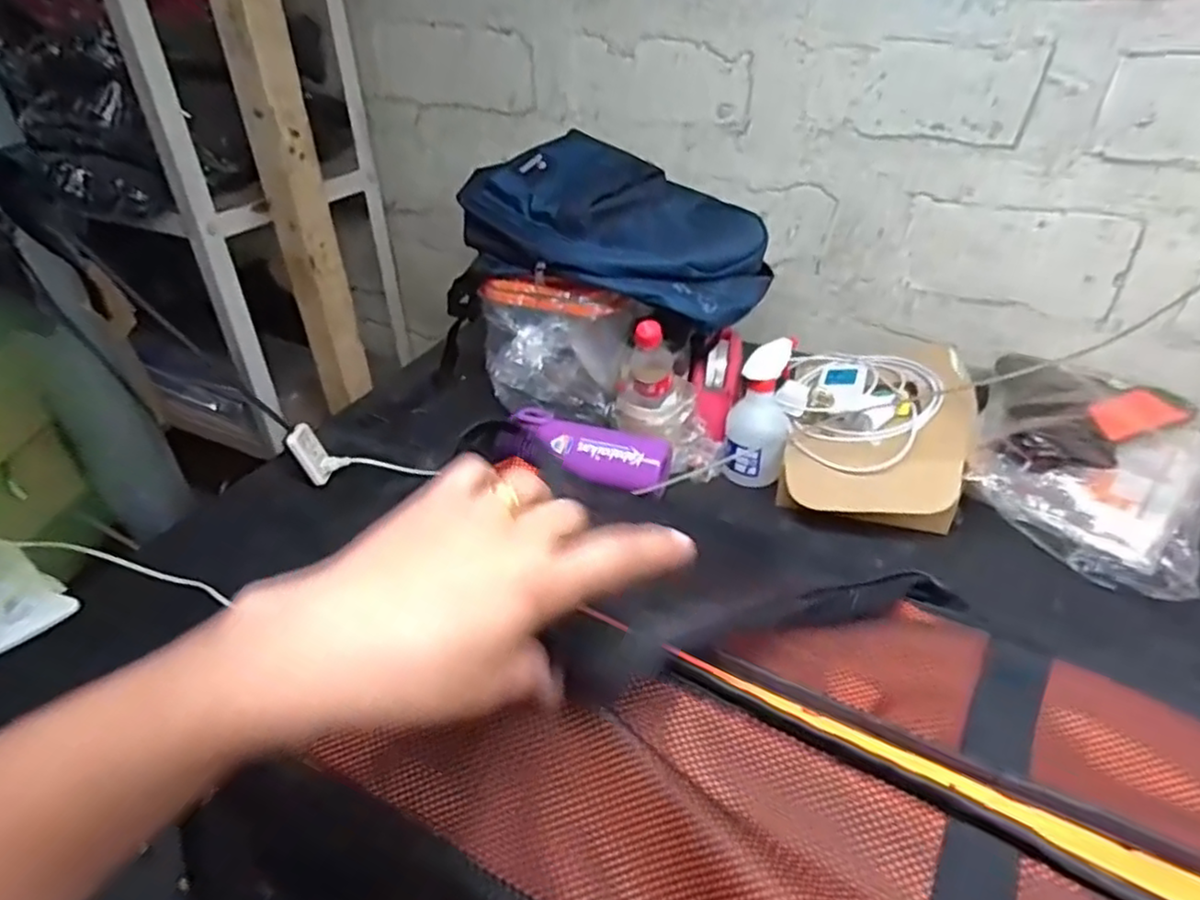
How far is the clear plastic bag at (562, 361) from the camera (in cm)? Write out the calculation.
Opposite edges: (482, 312), (645, 312)
Physical span ≈ 22.9 cm
Apparent span = 645 - 482 = 163 px
Focal length ≈ 690 px
Depth = focal length * physical span / apparent span = 690 * 22.9 / 163 = 96.9 cm
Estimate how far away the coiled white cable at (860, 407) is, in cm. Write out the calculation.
Opposite edges: (775, 396), (945, 396)
Physical span ≈ 22.4 cm
Apparent span = 945 - 775 = 170 px
Depth = focal length * physical span / apparent span = 690 * 22.4 / 170 = 90.9 cm
